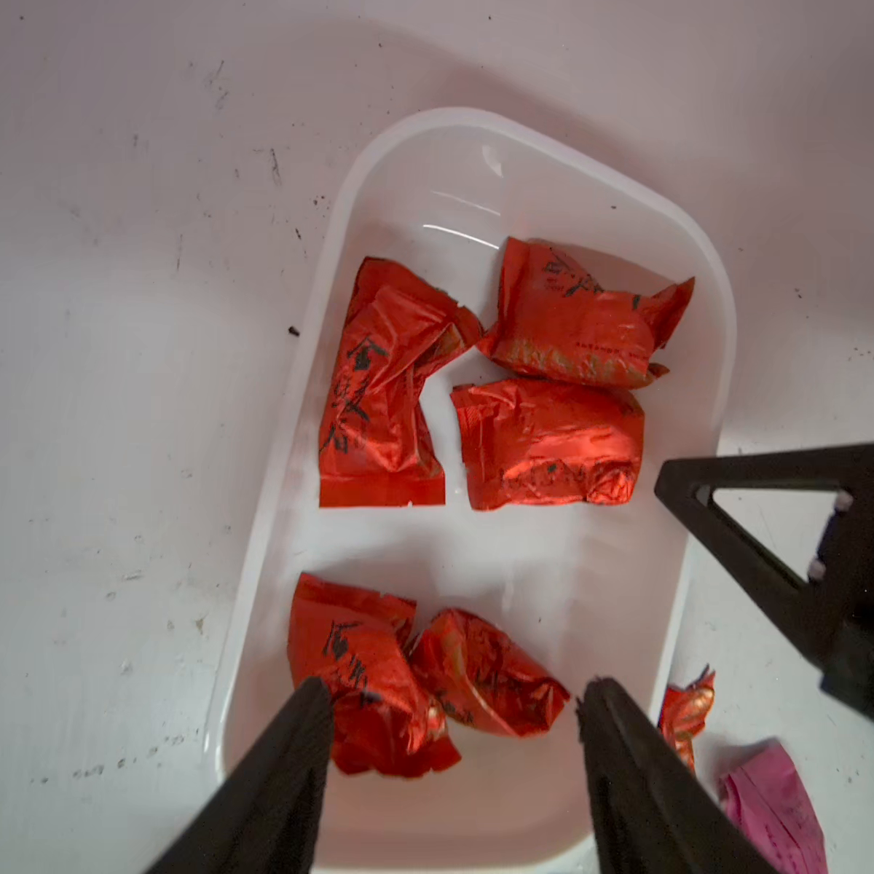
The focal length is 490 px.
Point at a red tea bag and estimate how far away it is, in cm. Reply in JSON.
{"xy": [489, 684], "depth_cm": 19.7}
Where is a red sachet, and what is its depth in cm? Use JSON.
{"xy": [349, 626], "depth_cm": 19.8}
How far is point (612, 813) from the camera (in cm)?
8.1
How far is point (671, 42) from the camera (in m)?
0.26
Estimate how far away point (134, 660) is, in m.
0.22
